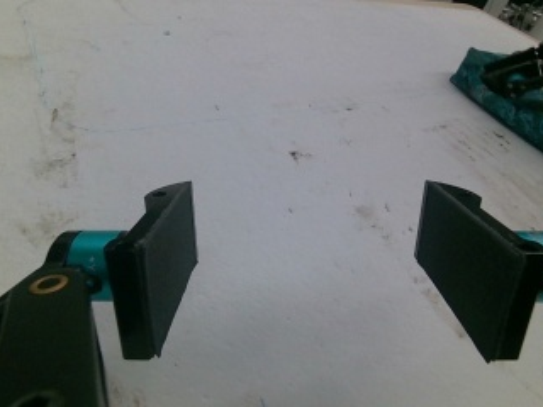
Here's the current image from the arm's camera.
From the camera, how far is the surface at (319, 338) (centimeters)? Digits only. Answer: 13.7
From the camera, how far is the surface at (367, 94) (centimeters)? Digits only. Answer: 28.1
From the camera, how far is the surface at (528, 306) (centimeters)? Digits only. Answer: 7.2
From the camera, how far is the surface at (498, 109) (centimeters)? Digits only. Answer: 30.0
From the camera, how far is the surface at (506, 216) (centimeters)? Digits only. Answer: 21.3
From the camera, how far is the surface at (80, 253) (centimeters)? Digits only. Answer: 7.9
